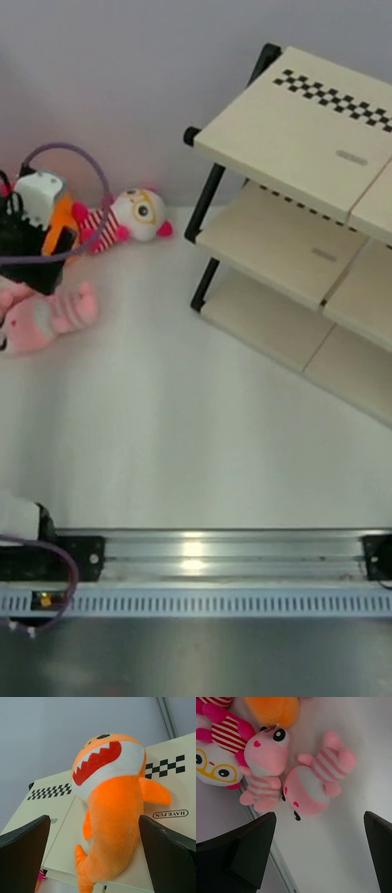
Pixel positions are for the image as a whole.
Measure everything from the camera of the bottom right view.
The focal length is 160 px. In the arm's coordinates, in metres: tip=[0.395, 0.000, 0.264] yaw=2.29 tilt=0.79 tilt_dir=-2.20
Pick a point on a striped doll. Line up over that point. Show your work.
Striped doll: pixel (214, 762)
Going straight down, the gripper lands at: (342, 792)
Gap right in the image ~ -0.280 m
Gap up in the image ~ 0.073 m
Image right, in the arm's axes = (cos(yaw), sin(yaw)) = (cos(2.29), sin(2.29)) = (-0.659, 0.752)
Image up, in the arm's axes = (-sin(yaw), cos(yaw)) = (-0.752, -0.659)
Move = gap right * image right + gap up * image up = -0.280 * (-0.659, 0.752) + 0.073 * (-0.752, -0.659) = (0.130, -0.259) m
Target = tip + move = (0.395, 0.000) + (0.130, -0.259) = (0.525, -0.259) m
Distance to move = sqrt(0.130**2 + (-0.259)**2) = 0.290 m
Lined up already (within 0.02 m)? 0.290 >= 0.02, so no
